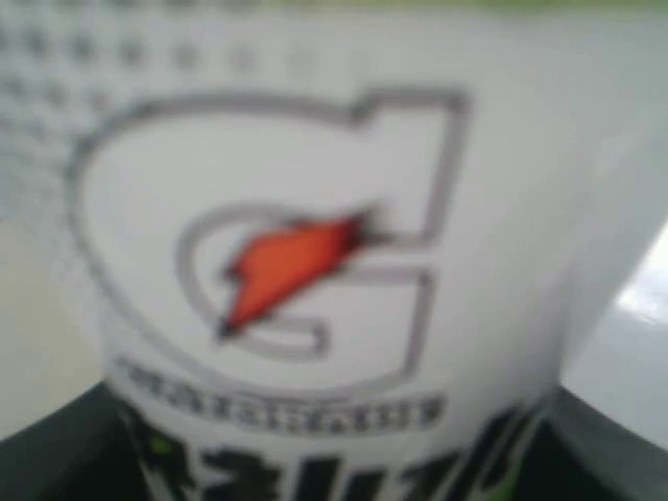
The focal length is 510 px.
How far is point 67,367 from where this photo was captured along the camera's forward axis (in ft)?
0.650

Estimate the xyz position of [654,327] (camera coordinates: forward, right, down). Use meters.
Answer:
(0.177, 0.110, 0.034)

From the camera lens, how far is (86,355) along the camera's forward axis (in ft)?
0.666

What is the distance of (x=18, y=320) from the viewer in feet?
0.740

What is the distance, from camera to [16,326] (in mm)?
223

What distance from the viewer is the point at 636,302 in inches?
7.38

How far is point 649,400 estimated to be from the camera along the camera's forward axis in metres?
0.157

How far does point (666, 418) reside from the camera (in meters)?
0.152

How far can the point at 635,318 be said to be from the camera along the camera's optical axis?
181 millimetres

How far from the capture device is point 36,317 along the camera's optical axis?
0.744 feet
